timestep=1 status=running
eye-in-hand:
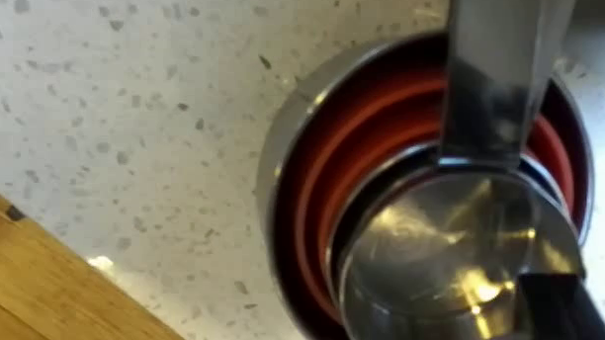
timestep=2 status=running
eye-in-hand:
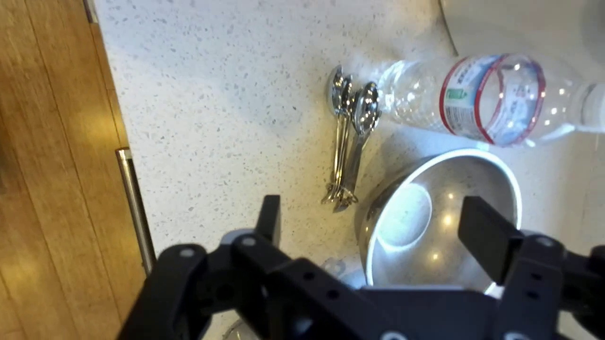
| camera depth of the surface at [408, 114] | 31.6 cm |
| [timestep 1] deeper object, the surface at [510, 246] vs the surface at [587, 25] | The surface at [587, 25] |
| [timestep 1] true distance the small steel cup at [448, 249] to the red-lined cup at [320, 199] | 3.3 cm |
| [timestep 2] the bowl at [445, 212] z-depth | 42.7 cm |
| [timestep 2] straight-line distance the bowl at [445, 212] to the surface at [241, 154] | 26.2 cm |
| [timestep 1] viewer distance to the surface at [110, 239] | 20.7 cm |
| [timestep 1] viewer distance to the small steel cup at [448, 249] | 15.7 cm |
